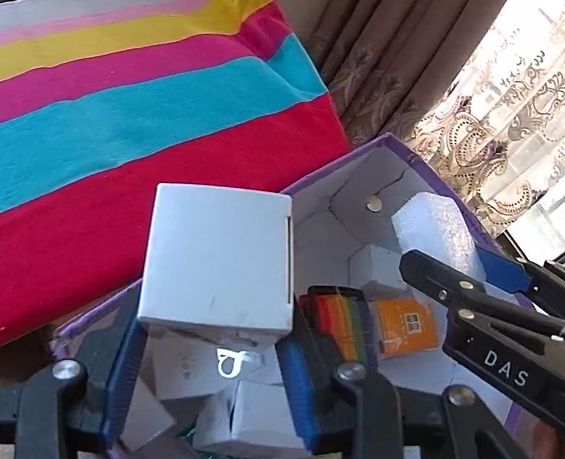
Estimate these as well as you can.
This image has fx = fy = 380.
depth to the spot at [313, 168] (millimetres): 264
camera distance difference the spot at [334, 181] vs the spot at [179, 292] (millimetres): 223
line length the spot at [227, 419] to the spot at [280, 230] (millimetres): 115
lens-to-spot at [146, 131] distance (millimetres): 218
range to the spot at [280, 230] (millimetres): 108
